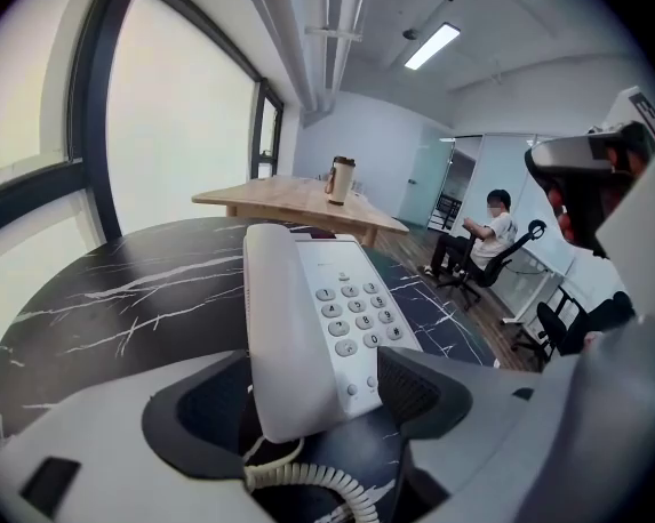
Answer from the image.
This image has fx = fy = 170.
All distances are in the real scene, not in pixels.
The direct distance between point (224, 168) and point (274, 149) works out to 1508 millimetres.
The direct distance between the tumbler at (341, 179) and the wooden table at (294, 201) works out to 203 millimetres.
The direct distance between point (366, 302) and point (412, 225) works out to 4320 millimetres.
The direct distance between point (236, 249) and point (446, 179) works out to 4687 millimetres.
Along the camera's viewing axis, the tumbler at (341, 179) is 636 millimetres out.
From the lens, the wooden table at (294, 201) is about 605 millimetres away.
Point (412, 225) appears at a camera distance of 3900 millimetres.
